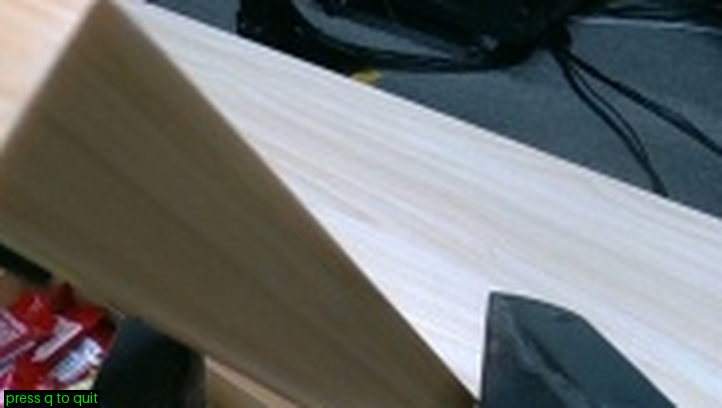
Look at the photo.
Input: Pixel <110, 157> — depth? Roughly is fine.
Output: Around 5 cm
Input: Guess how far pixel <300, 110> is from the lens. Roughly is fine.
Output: Around 55 cm
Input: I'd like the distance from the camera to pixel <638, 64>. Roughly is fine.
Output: Around 189 cm
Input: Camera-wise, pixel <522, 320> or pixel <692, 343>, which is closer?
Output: Pixel <522, 320>
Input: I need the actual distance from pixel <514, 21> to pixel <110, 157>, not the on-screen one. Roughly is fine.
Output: Around 182 cm
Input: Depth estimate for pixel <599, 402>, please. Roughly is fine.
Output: Around 8 cm
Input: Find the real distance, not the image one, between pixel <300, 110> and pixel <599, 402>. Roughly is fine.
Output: Around 48 cm
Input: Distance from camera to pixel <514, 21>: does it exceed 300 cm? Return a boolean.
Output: False
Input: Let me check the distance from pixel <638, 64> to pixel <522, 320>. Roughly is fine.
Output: Around 190 cm
